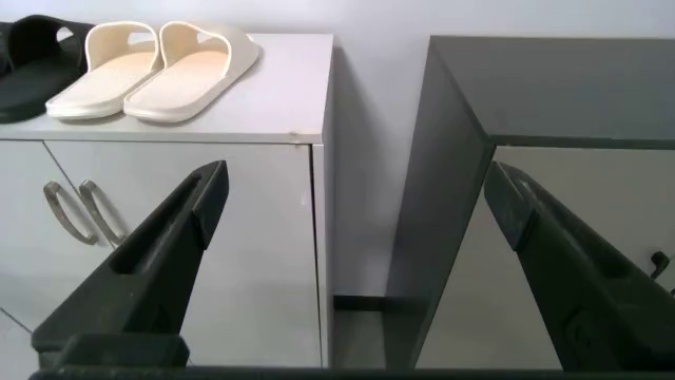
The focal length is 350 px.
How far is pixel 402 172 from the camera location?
703 millimetres

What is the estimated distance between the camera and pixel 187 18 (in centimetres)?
49.9

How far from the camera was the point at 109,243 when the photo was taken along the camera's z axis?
1.378 feet

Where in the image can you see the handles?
(62, 216)

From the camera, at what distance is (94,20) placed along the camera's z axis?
0.499m

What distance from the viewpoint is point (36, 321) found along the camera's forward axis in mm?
544

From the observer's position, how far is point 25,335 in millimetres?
585

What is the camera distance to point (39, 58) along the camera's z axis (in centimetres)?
42.2

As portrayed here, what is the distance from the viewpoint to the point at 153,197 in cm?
37.6
